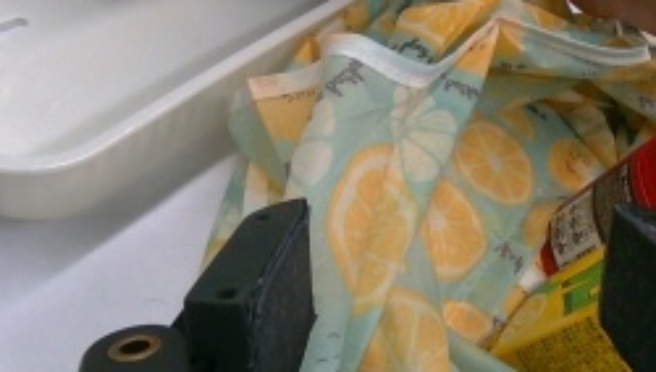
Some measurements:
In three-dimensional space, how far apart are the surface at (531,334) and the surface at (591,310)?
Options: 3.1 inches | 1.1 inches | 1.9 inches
1.1 inches
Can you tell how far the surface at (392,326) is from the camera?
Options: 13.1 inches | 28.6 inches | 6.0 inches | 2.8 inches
6.0 inches
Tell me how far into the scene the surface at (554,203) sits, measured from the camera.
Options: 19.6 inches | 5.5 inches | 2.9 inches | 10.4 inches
10.4 inches
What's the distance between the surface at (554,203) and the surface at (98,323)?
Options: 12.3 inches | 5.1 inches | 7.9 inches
7.9 inches
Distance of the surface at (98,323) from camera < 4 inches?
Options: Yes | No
No
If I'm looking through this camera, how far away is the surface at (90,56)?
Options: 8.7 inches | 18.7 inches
8.7 inches
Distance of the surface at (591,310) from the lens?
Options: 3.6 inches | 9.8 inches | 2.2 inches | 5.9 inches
5.9 inches
